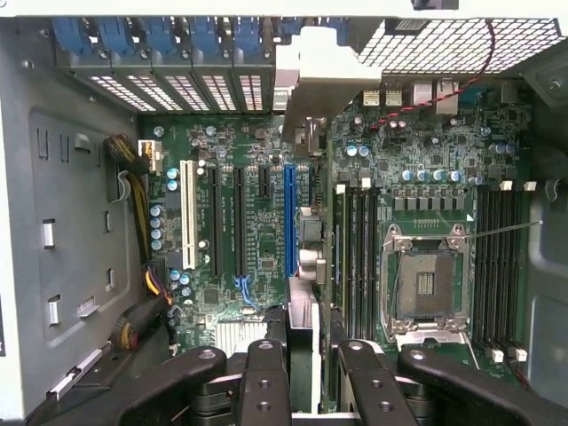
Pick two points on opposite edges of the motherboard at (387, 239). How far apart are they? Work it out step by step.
Physical span ≈ 31.1 cm
Endpoints: (152, 241), (522, 238)
Apparent span = √((522 - 152)² + (241 - 238)²) = 370 px
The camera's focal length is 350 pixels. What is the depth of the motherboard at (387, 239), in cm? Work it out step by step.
Depth = focal length · physical span / apparent span = 350 · 31.1 / 370 = 29.4 cm
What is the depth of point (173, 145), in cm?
28.3
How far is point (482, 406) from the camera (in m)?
0.083
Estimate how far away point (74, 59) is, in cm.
17.2
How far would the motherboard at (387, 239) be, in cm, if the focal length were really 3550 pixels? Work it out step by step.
Depth = focal length · physical span / apparent span = 3550 · 31.1 / 370 = 298.4 cm
